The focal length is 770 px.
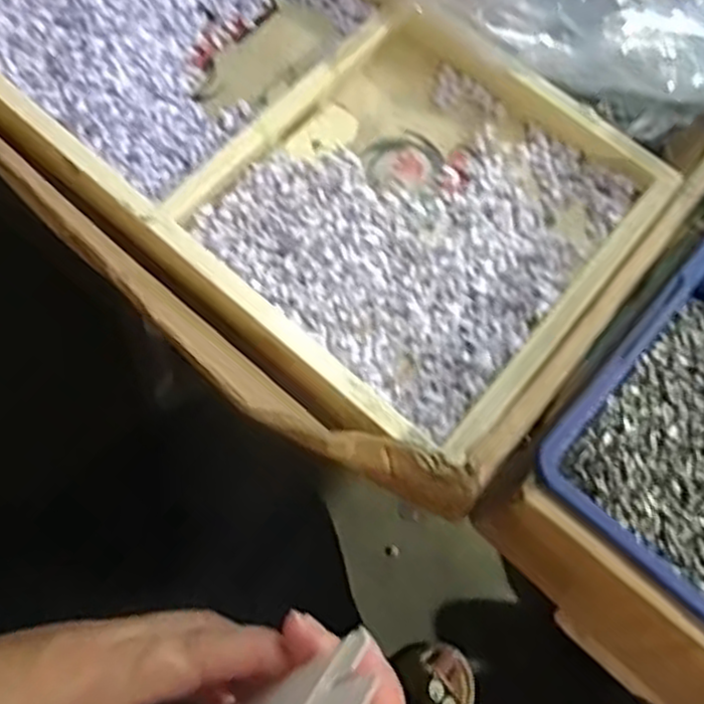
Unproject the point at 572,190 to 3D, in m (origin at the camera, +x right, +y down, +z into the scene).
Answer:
(0.107, -0.080, 0.391)

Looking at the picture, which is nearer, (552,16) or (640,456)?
(640,456)

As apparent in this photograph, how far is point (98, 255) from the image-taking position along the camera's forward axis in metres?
0.311

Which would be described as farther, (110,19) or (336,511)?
(336,511)

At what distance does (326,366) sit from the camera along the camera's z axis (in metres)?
0.321

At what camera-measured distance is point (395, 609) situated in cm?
105.8

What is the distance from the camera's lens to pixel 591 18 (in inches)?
14.14

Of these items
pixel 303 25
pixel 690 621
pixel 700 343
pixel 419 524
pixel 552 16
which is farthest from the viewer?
pixel 419 524

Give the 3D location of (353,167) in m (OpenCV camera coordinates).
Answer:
(0.000, -0.089, 0.370)

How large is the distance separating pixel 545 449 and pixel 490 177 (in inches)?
5.92

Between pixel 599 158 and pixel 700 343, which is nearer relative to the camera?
pixel 700 343

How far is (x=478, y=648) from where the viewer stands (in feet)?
3.415

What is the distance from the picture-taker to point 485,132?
392 mm

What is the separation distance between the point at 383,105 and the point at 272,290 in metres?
0.125

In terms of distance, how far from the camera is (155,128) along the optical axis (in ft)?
1.142

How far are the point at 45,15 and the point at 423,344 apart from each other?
0.241 m

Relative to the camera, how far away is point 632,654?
1.029 ft

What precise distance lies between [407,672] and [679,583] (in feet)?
2.446

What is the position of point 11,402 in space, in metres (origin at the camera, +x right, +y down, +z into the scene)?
(-0.317, 0.047, 0.681)

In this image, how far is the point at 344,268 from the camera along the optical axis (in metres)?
0.344

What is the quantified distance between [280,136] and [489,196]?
0.104 m

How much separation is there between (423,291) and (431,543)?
77.1cm

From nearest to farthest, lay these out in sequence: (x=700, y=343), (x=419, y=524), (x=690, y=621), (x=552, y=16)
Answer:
(x=690, y=621) → (x=700, y=343) → (x=552, y=16) → (x=419, y=524)
